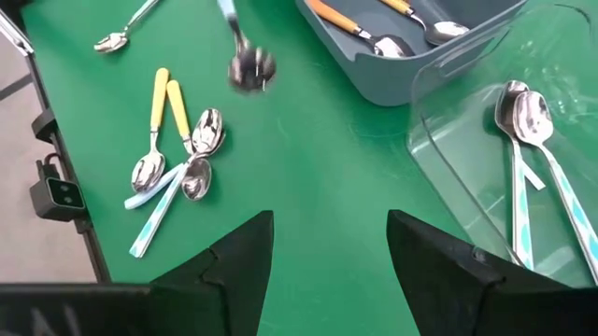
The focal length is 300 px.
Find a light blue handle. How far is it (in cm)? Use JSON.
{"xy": [150, 228], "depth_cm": 36.0}
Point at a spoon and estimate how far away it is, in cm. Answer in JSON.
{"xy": [534, 127], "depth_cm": 31.4}
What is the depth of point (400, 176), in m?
0.34
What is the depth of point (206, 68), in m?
0.43
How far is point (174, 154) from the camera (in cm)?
40.0
